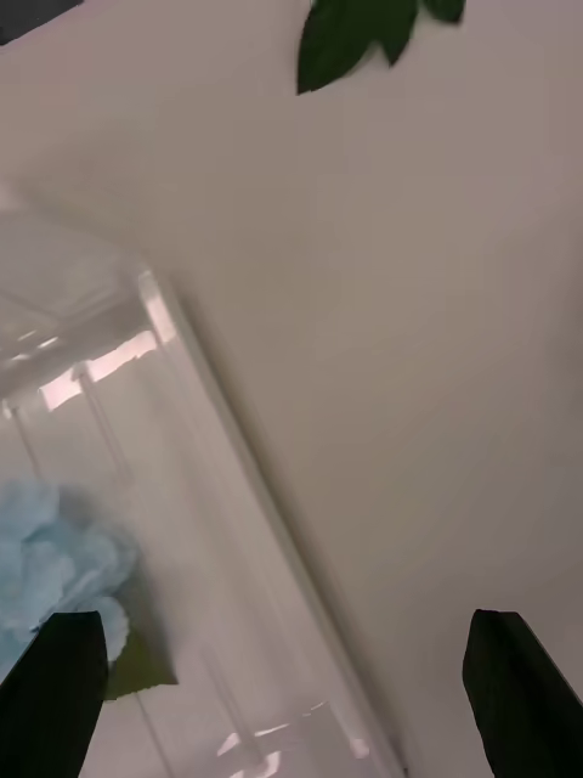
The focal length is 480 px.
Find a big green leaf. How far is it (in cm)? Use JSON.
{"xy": [330, 39], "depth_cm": 31.0}
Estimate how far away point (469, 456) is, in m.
0.293
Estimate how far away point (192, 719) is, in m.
0.279
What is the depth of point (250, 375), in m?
0.302
